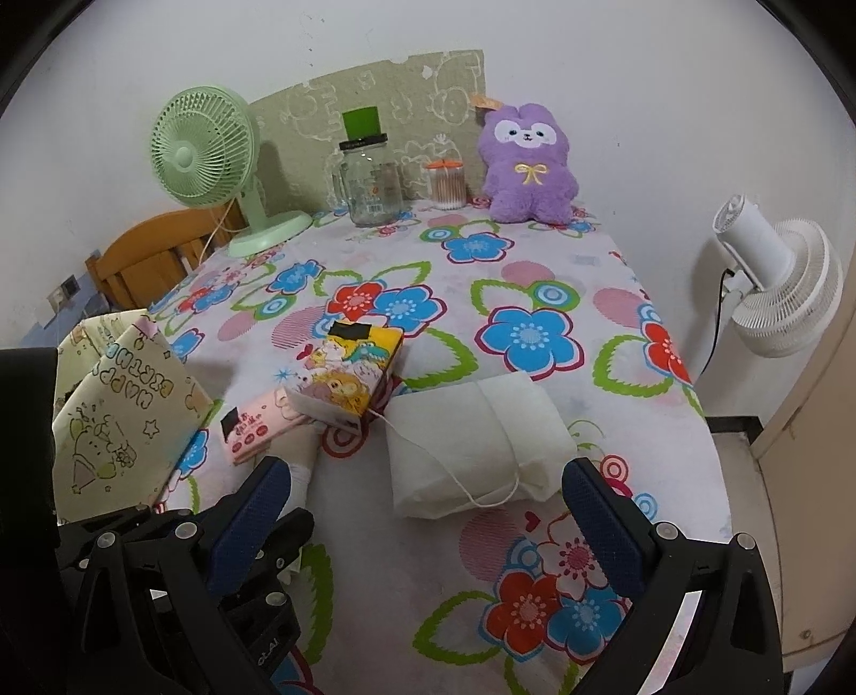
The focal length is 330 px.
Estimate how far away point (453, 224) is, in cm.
42.3
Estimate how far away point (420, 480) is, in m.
0.140
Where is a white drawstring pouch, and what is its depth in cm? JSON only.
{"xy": [471, 433], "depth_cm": 15.1}
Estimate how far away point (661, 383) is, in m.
0.185
